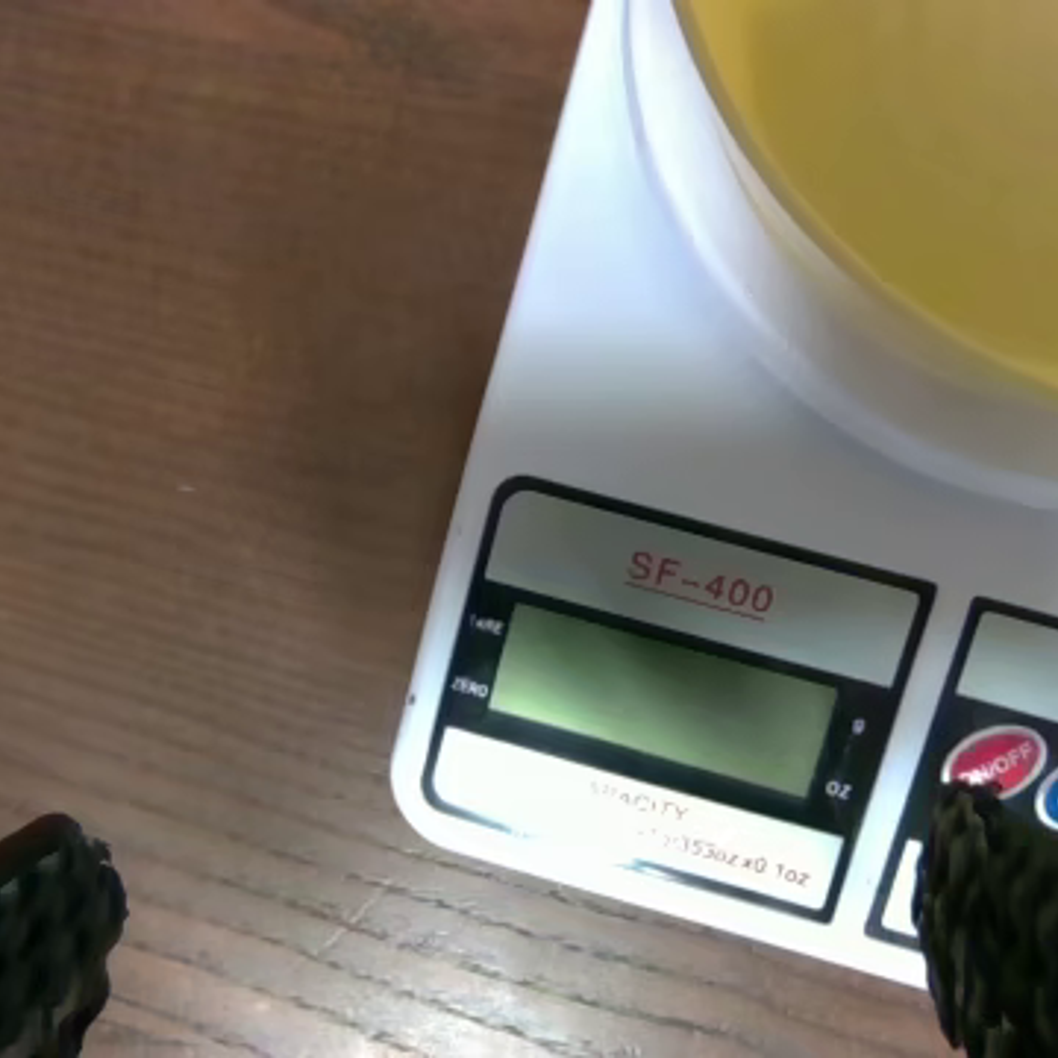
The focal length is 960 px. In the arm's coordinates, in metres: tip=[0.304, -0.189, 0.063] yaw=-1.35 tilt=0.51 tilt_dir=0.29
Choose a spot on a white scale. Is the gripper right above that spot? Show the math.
White scale: at (592, 442)
Spot straight below the gripper: (519, 764)
Offset right in the picture ≈ 0.011 m
Offset up in the picture ≈ 0.051 m
Picture right, in the arm's axes = (cos(yaw), sin(yaw)) = (cos(-1.35), sin(-1.35)) = (0.219, -0.976)
Picture up, in the arm's axes = (-sin(yaw), cos(yaw)) = (0.976, 0.219)
Move = offset right × picture right + offset up × picture up = 0.011 × (0.219, -0.976) + 0.051 × (0.976, 0.219) = (0.052, 0.000) m
Target = tip + move = (0.304, -0.189) + (0.052, 0.000) = (0.356, -0.189) m
Distance to move = √(0.052² + 0.000²) = 0.052 m
Lined up (within 0.02 m)? 0.052 ≥ 0.02, so no
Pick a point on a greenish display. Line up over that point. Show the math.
Greenish display: at (668, 692)
Spot straight below the gripper: (519, 764)
Offset right in the picture ≈ 0.023 m
Offset up in the picture ≈ 0.012 m
Picture right, in the arm's axes = (cos(yaw), sin(yaw)) = (cos(-1.35), sin(-1.35)) = (0.219, -0.976)
Picture up, in the arm's axes = (-sin(yaw), cos(yaw)) = (0.976, 0.219)
Move = offset right × picture right + offset up × picture up = 0.023 × (0.219, -0.976) + 0.012 × (0.976, 0.219) = (0.017, -0.020) m
Target = tip + move = (0.304, -0.189) + (0.017, -0.020) = (0.321, -0.209) m
Distance to move = √(0.017² + (-0.020)²) = 0.026 m
Lined up before the move (within 0.02 m)? 0.026 ≥ 0.02, so no
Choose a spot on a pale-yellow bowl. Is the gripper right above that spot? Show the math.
Pale-yellow bowl: at (1035, 204)
Spot straight below the gripper: (519, 764)
Offset right in the picture ≈ 0.070 m
Offset up in the picture ≈ 0.081 m
Picture right, in the arm's axes = (cos(yaw), sin(yaw)) = (cos(-1.35), sin(-1.35)) = (0.219, -0.976)
Picture up, in the arm's axes = (-sin(yaw), cos(yaw)) = (0.976, 0.219)
Move = offset right × picture right + offset up × picture up = 0.070 × (0.219, -0.976) + 0.081 × (0.976, 0.219) = (0.094, -0.051) m
Target = tip + move = (0.304, -0.189) + (0.094, -0.051) = (0.398, -0.240) m
Distance to move = √(0.094² + (-0.051)²) = 0.107 m
Lined up (within 0.02 m)? 0.107 ≥ 0.02, so no
